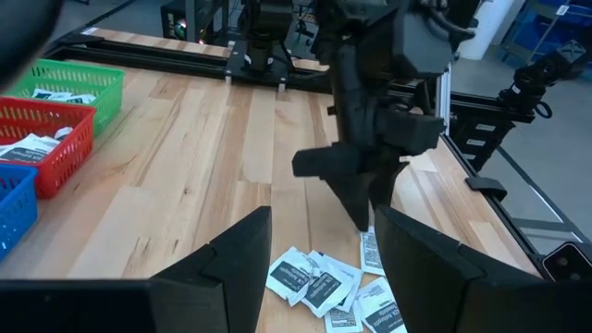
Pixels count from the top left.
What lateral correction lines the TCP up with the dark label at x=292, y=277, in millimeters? left 16 mm
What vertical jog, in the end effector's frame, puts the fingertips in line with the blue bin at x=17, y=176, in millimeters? down 43 mm
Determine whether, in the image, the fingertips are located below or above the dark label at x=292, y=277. above
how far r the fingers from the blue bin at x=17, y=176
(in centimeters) 31.2 cm
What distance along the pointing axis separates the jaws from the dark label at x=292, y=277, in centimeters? 14.1 cm
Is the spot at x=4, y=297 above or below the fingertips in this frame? below
